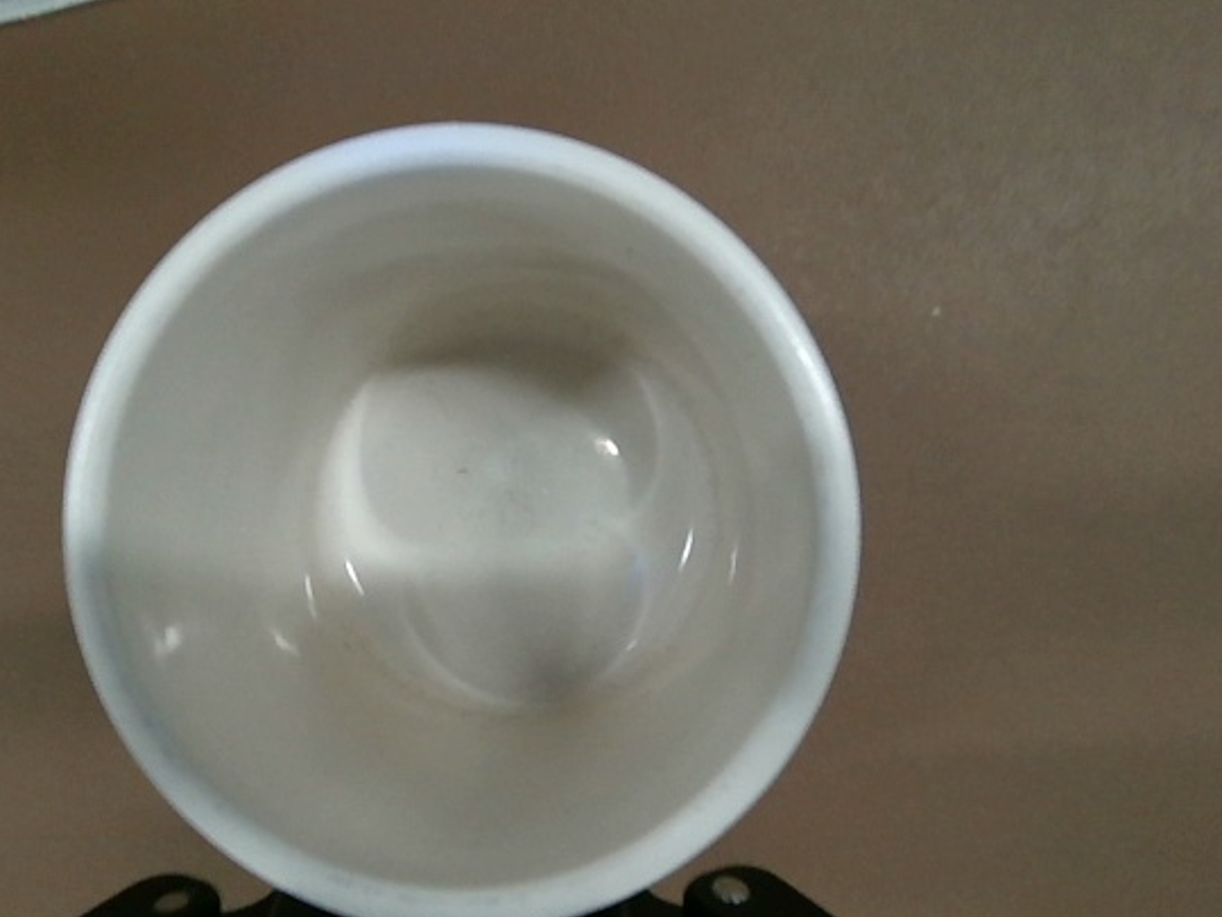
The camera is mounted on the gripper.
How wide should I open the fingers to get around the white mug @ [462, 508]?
9.4 cm

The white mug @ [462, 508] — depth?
17.4 cm

